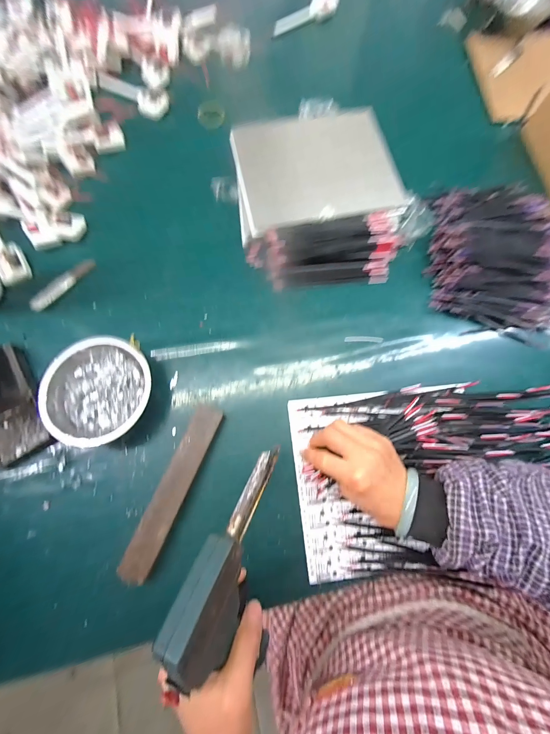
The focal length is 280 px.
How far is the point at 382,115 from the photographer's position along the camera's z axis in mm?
701

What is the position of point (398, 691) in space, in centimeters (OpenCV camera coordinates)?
(9.1, 24.0, 20.6)

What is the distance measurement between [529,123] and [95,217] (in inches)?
29.71

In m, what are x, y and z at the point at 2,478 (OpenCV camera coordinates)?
(-0.348, 0.143, 0.356)

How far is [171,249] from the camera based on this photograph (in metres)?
0.45

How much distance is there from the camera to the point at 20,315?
40.0 cm

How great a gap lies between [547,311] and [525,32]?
62.4 centimetres

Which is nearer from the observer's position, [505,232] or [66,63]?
[505,232]

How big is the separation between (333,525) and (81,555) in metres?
0.31

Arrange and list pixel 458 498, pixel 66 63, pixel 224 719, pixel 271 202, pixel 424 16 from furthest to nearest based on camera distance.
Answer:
pixel 424 16 → pixel 66 63 → pixel 271 202 → pixel 458 498 → pixel 224 719

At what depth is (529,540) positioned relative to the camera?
25.2 cm

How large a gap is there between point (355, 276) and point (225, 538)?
1.245 ft

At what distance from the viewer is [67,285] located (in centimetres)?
40.7

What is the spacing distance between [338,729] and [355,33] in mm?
1140

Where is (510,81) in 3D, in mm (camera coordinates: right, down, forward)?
(454, -549, 536)

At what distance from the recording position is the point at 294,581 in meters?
0.31

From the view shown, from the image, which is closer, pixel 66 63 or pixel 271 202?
pixel 271 202

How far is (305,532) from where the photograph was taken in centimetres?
32.9

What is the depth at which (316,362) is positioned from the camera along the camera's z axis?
15.34 inches

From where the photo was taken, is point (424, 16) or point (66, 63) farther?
point (424, 16)

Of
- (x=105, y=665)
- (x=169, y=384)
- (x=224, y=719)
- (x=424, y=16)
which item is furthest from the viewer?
(x=105, y=665)

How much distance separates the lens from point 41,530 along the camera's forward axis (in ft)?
1.11

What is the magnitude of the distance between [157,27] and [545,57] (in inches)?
29.91
